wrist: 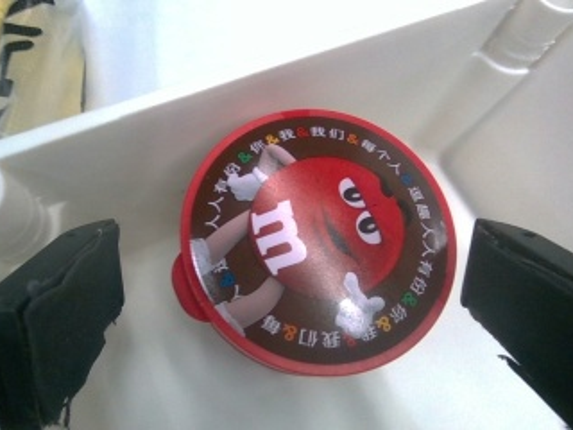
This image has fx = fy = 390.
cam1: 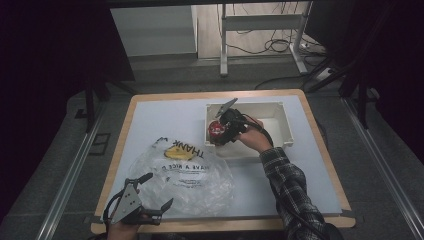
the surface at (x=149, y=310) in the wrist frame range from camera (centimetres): 15
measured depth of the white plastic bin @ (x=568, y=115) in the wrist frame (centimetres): 14
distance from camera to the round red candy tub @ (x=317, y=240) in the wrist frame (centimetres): 9
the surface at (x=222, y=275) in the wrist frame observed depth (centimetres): 8
